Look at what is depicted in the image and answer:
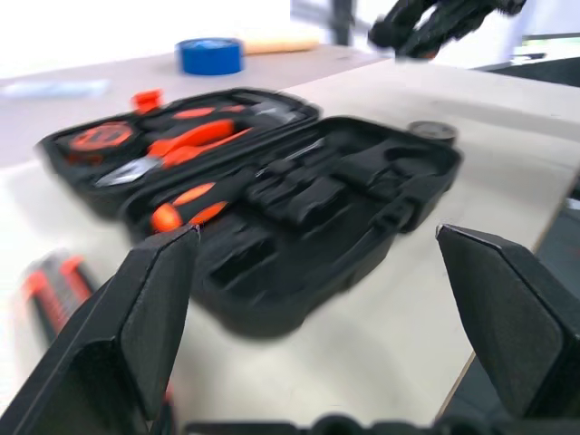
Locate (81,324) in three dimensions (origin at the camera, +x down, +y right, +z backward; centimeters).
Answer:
(1.8, -3.5, -6.0)

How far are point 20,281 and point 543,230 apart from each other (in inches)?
13.28

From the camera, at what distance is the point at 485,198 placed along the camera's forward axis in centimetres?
28.1

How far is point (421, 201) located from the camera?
233 millimetres

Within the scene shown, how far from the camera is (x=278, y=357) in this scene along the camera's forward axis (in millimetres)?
166

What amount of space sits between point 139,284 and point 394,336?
0.468 feet

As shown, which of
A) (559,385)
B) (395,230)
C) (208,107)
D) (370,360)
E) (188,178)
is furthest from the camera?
(208,107)

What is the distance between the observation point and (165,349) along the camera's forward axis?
0.245 feet

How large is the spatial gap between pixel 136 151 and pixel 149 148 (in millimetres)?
11

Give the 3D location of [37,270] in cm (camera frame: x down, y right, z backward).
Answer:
(2.8, -14.3, -20.0)

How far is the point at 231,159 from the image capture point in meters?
0.276

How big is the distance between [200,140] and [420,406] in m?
0.265

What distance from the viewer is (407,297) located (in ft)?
0.644

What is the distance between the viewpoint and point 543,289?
6.6cm

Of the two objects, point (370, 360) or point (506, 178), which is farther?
point (506, 178)

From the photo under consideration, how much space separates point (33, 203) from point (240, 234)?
18.4 centimetres

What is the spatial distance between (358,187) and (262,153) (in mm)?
85

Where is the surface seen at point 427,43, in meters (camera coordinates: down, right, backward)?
(-0.142, 0.111, -0.285)

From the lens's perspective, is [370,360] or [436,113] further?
[436,113]

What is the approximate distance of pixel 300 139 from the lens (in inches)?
12.91

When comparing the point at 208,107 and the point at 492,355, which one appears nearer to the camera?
the point at 492,355

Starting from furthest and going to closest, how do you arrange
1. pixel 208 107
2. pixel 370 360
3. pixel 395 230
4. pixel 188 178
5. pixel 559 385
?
1. pixel 208 107
2. pixel 188 178
3. pixel 395 230
4. pixel 370 360
5. pixel 559 385

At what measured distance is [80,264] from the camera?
0.680 feet
